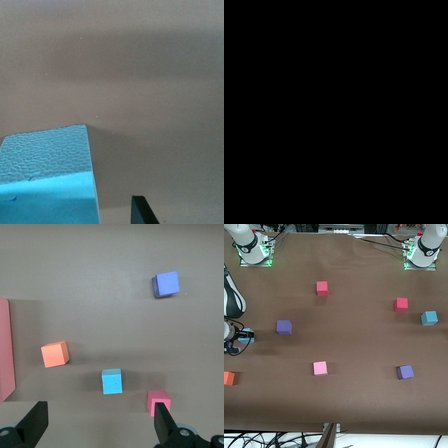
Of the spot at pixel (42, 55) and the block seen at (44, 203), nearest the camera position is the block seen at (44, 203).
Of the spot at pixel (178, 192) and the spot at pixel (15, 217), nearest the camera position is the spot at pixel (15, 217).
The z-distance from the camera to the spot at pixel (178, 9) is 6 inches.
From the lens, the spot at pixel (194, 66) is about 7 inches away.
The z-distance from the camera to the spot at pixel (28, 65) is 6 inches.
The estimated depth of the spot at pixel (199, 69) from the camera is 7 inches.
